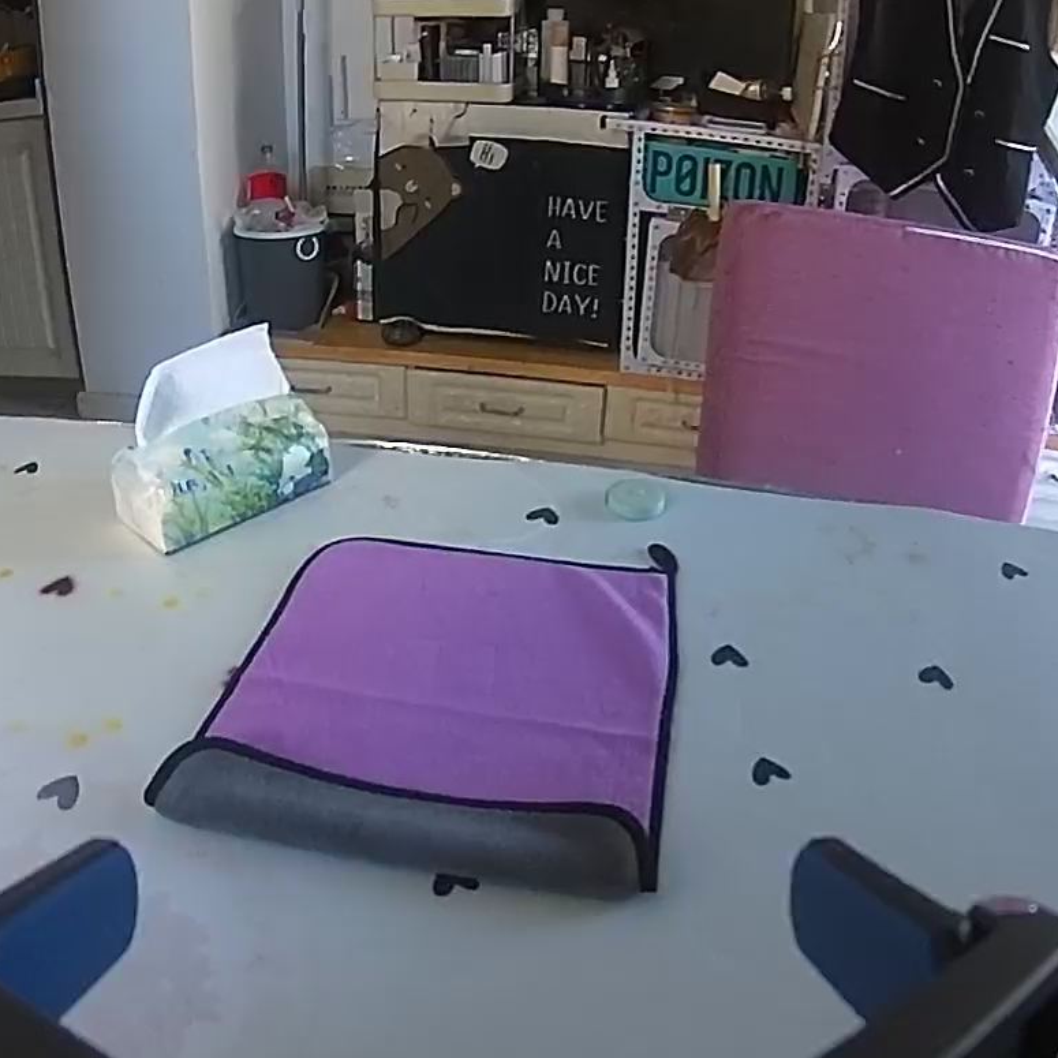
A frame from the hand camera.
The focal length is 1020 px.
The real-world width of the tissue box is close to 9.3 cm.
Along its longest axis, the tissue box measures 19.1 cm.
From the viewpoint of this photo, the tissue box is 82.0 cm away.
